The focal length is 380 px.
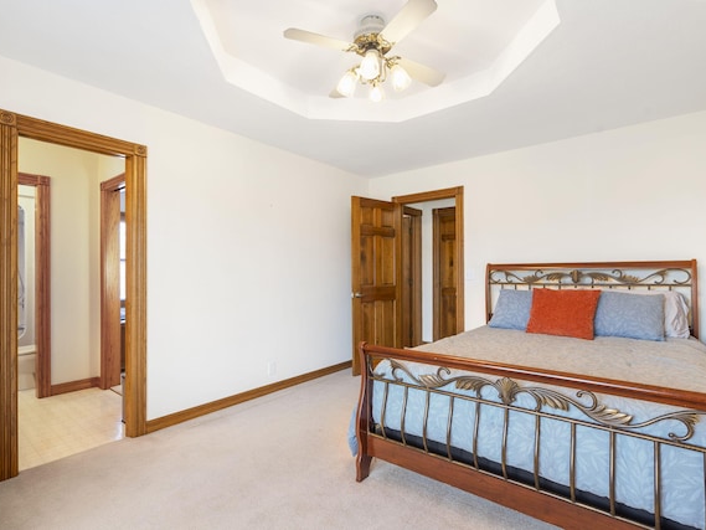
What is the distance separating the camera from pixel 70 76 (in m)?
2.37

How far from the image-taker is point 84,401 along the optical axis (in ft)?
11.4

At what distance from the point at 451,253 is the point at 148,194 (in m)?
4.02

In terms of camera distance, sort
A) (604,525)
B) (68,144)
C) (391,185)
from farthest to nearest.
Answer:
(391,185) > (68,144) > (604,525)

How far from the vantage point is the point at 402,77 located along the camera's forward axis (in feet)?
6.79

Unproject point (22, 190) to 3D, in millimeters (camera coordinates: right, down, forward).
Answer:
(-3261, -735, 3771)

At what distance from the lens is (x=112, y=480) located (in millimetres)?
2132

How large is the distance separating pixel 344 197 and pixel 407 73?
246 cm

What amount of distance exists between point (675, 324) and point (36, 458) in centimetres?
442

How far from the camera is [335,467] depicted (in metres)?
2.25

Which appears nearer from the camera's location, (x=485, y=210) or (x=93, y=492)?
(x=93, y=492)

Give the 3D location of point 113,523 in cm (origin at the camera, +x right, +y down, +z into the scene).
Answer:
(-112, 121, 178)

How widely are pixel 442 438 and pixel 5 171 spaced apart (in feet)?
9.11

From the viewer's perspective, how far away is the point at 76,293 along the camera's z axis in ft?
12.4

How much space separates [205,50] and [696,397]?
2631 millimetres

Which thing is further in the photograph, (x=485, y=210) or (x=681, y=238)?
(x=485, y=210)

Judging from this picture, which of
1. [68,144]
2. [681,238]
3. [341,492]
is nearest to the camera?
[341,492]

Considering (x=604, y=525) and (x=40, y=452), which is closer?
(x=604, y=525)

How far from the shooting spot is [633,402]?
1.38 m

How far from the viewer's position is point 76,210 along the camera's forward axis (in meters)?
3.79

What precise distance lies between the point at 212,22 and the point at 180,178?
50.2 inches

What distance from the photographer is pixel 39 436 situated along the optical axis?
273 cm

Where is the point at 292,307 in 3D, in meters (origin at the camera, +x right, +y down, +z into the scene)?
(-0.62, 0.43, 3.86)
